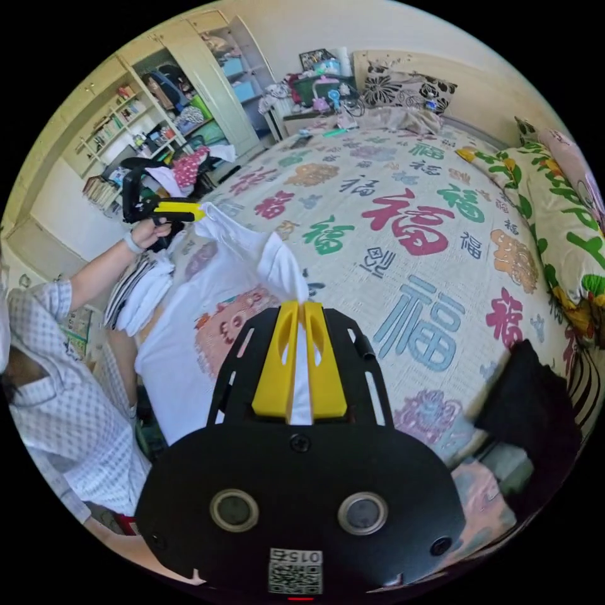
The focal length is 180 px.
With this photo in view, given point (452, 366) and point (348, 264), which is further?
point (348, 264)

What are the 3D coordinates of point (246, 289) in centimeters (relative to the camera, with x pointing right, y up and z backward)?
(-11.8, 4.0, -37.8)

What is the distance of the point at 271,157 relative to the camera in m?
0.677

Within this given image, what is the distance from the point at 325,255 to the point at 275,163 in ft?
2.055

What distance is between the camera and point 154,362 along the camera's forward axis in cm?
40.1

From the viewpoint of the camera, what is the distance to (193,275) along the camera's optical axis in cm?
46.8

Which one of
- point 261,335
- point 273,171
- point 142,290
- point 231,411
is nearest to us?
point 231,411

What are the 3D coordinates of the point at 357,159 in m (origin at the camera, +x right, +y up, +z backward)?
(0.203, 0.521, -0.475)

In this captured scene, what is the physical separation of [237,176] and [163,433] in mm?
1043

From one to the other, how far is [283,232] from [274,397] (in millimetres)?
415

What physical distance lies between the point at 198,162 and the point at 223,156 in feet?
0.539

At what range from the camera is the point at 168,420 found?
0.316 metres

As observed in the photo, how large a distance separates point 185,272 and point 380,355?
1.893 ft

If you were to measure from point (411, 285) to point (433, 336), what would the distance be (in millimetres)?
95

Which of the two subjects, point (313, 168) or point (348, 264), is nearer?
point (348, 264)

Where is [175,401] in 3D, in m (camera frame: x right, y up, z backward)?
(-0.302, -0.226, -0.330)

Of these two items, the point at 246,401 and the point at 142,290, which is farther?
the point at 142,290

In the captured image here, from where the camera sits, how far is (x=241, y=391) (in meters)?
0.064

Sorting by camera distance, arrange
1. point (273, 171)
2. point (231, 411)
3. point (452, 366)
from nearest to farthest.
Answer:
point (231, 411) → point (452, 366) → point (273, 171)

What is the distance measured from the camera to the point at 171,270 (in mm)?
507

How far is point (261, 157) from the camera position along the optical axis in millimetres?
723

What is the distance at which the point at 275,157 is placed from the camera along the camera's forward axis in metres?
0.667

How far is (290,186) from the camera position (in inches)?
19.64
